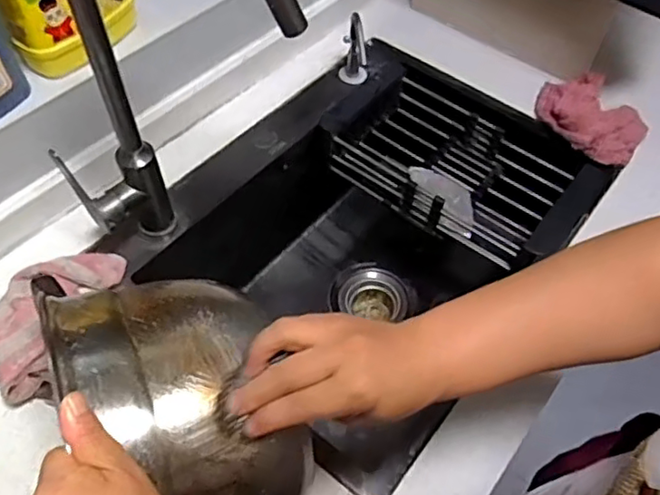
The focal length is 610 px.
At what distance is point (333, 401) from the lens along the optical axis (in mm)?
360

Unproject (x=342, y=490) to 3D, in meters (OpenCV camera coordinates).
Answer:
(0.012, 0.229, 0.572)

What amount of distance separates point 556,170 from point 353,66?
0.34 metres

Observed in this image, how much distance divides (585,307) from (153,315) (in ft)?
0.95

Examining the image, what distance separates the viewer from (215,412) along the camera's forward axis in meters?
0.38

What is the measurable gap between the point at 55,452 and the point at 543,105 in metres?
0.76

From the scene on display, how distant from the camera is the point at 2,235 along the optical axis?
28.13 inches

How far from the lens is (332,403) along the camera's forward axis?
14.16 inches

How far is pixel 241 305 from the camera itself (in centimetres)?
46.9

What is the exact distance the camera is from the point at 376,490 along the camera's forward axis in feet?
1.88

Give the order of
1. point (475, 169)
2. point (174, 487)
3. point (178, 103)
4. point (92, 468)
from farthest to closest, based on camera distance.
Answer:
point (475, 169), point (178, 103), point (174, 487), point (92, 468)

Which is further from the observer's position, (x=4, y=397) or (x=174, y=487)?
(x=4, y=397)

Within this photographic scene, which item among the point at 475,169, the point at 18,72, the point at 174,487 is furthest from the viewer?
the point at 475,169

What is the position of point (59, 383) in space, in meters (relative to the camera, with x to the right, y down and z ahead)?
(-0.160, 0.081, 0.362)

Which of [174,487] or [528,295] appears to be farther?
[528,295]

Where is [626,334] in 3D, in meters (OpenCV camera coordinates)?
(0.196, 0.057, 0.396)

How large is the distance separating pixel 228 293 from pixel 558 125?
57.3 cm

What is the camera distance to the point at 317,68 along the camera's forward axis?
917 mm

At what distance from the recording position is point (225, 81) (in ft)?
2.84

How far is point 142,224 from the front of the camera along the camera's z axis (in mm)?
725

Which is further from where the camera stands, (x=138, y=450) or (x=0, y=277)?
(x=0, y=277)

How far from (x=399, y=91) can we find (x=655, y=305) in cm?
63.2

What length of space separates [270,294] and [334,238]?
0.21 m
